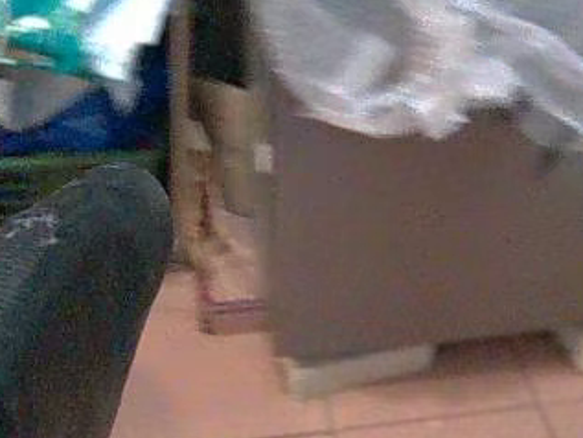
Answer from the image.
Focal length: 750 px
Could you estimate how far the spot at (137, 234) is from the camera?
~93 mm
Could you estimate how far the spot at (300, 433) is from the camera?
~989 mm
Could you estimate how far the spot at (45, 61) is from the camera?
~858 mm
